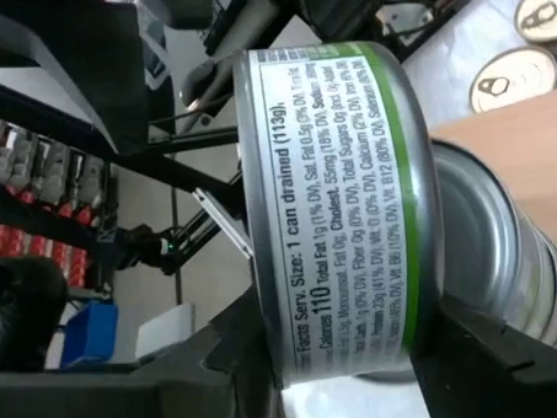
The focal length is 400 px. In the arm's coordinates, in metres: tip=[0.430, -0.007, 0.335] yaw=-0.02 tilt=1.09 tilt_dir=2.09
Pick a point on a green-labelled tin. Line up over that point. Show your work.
Green-labelled tin: at (339, 208)
Spot straight below the gripper: (553, 370)
Error right in the image ≈ 0.026 m (measured in the arm's xy plane; from this camera angle, the point appears left of the landing spot)
Error up in the image ≈ 0.002 m
Image right, in the arm's axes = (cos(yaw), sin(yaw)) = (cos(-0.02), sin(-0.02)) = (1.000, -0.020)
Image up, in the arm's axes = (-sin(yaw), cos(yaw)) = (0.020, 1.000)
Move = error right × image right + error up × image up = 0.026 × (1.000, -0.020) + 0.002 × (0.020, 1.000) = (0.026, 0.001) m
New position = tip + move = (0.430, -0.007) + (0.026, 0.001) = (0.456, -0.006) m
Length of the move = √(0.026² + 0.001²) = 0.026 m
Lined up before the move (within 0.02 m)? 0.026 ≥ 0.02, so no
